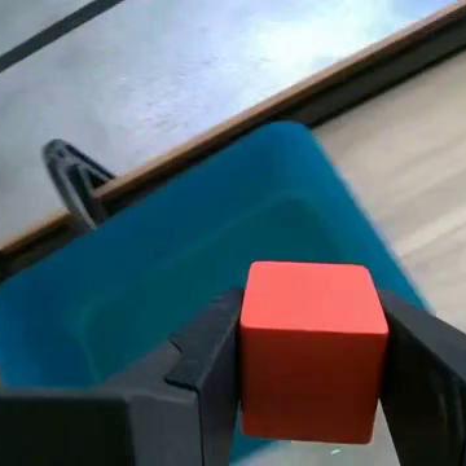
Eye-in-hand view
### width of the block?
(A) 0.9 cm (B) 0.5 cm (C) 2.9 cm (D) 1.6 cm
(C) 2.9 cm

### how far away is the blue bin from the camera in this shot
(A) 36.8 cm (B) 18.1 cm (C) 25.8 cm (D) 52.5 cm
(C) 25.8 cm

